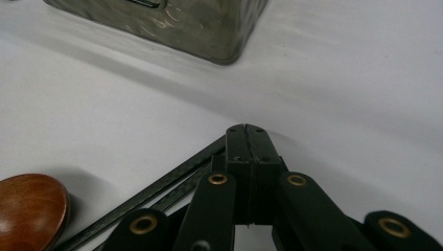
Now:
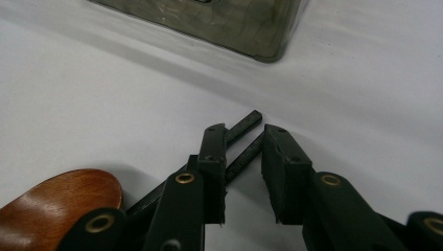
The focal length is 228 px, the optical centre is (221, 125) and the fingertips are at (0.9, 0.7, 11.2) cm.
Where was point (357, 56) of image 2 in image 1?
[310, 58]
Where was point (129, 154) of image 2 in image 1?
[84, 156]
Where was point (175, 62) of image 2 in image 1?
[135, 65]
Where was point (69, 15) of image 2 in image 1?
[36, 22]
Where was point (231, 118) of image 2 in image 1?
[187, 119]
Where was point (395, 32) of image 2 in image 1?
[346, 34]
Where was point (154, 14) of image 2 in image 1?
[114, 19]
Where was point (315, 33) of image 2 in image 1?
[270, 36]
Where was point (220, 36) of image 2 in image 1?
[177, 40]
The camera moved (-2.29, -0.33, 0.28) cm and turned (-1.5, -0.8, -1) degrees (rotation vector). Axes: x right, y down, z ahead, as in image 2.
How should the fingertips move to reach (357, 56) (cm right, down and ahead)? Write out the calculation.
In image 1: (310, 58)
Lens distortion: small
Corrected for the turn = (310, 58) rotated by (1.5, 0.8, 1) degrees = (316, 53)
Disparity in x = 316 - 357 = -41 px
Pixels from centre = 316 - 221 = 95 px
Depth = (focal length * move right - pixels from centre * move ahead) / disparity = (228 * (-2.29) - 95 * 0.28) / (-41) = (-522.12 - 26.6) / (-41) = -548.72 / (-41) = 13.4 cm
Right of the camera = (x - centre x) * depth / focal length = (357 - 221) * 13.4 / 228 = 8.0 cm
Down from the camera = (y - centre y) * depth / focal length = (56 - 125) * 13.4 / 228 = -4.1 cm
Offset = (right, down, depth) - fingertips = (8.0, -4.1, 13.4) - (0.9, 0.7, 11.2) = (7.1, -4.8, 2.2) cm
Would the fingertips close on that exact spot? no
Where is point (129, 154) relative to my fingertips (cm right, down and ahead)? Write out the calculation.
In image 1: (84, 156)
Lens distortion: small
Corrected for the turn = (84, 156) rotated by (1.5, 0.8, 1) degrees = (88, 147)
Disparity in x = 88 - 129 = -41 px
Pixels from centre = 88 - 221 = -133 px
Depth = (focal length * move right - pixels from centre * move ahead) / disparity = (228 * (-2.29) - (-133) * 0.28) / (-41) = (-522.12 - (-37.24)) / (-41) = -484.88 / (-41) = 11.8 cm
Right of the camera = (x - centre x) * depth / focal length = (129 - 221) * 11.8 / 228 = -4.8 cm
Down from the camera = (y - centre y) * depth / focal length = (154 - 125) * 11.8 / 228 = 1.5 cm
Offset = (right, down, depth) - fingertips = (-4.8, 1.5, 11.8) - (0.9, 0.7, 11.2) = (-5.7, 0.8, 0.6) cm
Would the fingertips close on that exact spot? no
